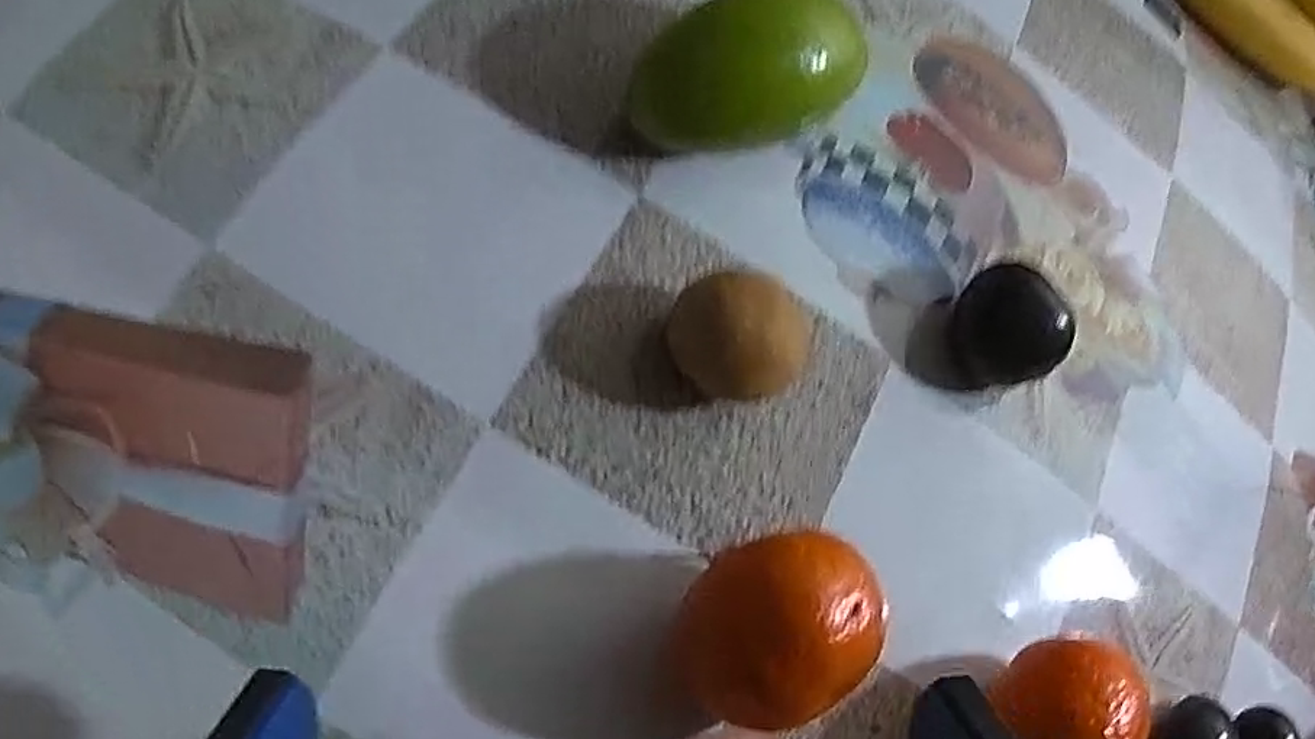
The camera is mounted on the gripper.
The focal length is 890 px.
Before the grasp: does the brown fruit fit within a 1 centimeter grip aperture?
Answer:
No
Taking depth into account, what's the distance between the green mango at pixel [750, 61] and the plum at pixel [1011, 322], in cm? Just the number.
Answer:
8.1
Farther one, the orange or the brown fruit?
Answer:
brown fruit
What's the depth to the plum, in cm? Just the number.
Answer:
18.3
